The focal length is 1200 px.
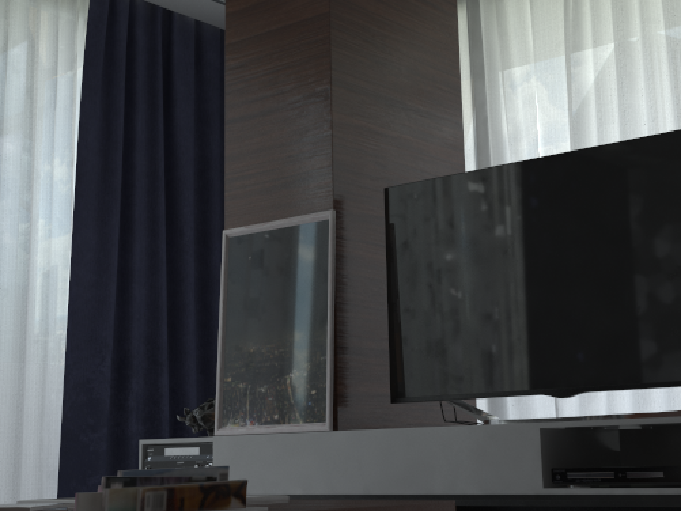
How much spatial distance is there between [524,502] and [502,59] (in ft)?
8.41

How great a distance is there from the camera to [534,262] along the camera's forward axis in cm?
358

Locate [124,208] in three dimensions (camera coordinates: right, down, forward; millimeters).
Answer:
(-981, -214, 5447)

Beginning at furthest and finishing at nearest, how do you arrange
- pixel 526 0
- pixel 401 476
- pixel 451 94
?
pixel 526 0 > pixel 451 94 > pixel 401 476

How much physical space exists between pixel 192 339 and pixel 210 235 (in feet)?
1.73

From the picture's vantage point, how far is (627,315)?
3.37m

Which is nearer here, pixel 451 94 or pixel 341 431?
pixel 341 431

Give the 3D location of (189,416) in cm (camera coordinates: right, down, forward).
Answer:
(-56, 59, 450)

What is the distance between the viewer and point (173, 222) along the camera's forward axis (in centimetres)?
565

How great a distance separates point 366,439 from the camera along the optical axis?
12.0ft

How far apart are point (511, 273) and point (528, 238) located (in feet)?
0.39

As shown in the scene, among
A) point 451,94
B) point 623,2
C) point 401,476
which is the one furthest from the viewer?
point 623,2

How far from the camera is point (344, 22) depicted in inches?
161

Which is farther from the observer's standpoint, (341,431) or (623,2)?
(623,2)

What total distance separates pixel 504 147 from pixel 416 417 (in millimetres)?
1655

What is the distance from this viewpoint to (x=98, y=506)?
5.42ft

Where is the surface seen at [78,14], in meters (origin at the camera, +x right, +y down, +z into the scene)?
(-1.18, -1.08, 5.32)

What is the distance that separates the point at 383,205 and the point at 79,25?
6.64ft

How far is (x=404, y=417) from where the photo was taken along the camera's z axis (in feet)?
13.3

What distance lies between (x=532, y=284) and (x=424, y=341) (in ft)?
1.37

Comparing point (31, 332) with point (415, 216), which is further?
point (31, 332)

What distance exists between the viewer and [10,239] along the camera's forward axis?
496 cm

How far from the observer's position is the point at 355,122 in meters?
4.06
